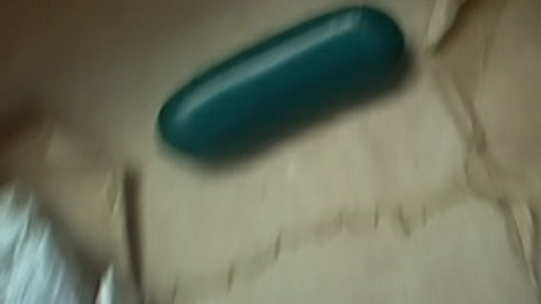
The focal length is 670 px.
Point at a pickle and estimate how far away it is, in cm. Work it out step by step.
Position in the image: (284, 82)
Endpoints: (161, 141), (400, 31)
Span in the image = sqrt((400 - 161)**2 + (141 - 31)**2) = 263 px
Real span ~ 7.4 cm
Distance from the camera = focal length * real span / span in the image = 670 * 7.4 / 263 = 18.9 cm
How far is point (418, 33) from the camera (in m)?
0.191
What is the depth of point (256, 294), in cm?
18.9
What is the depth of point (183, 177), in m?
0.200
